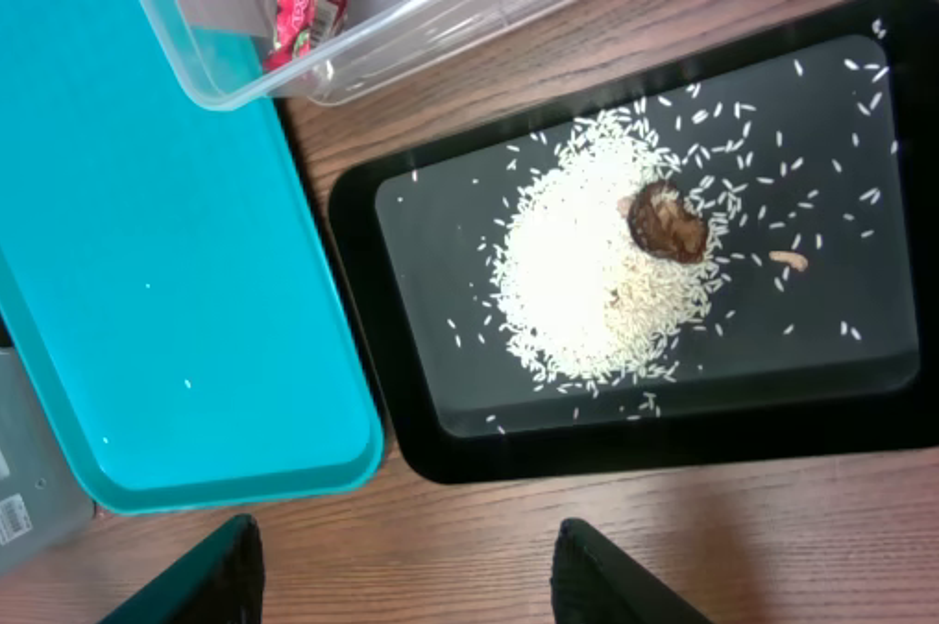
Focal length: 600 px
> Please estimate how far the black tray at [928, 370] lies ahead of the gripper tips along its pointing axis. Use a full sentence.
The fingertips would come level with the black tray at [928, 370] after a forward move of 173 mm.
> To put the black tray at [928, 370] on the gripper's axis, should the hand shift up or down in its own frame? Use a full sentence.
For pointing at the black tray at [928, 370], the required vertical shift in the tool frame is down.
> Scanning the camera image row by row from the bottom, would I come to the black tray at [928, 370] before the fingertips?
No.
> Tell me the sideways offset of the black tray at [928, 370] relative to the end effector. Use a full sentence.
The left/right gap between the gripper fingers and the black tray at [928, 370] measures 242 mm to the right.
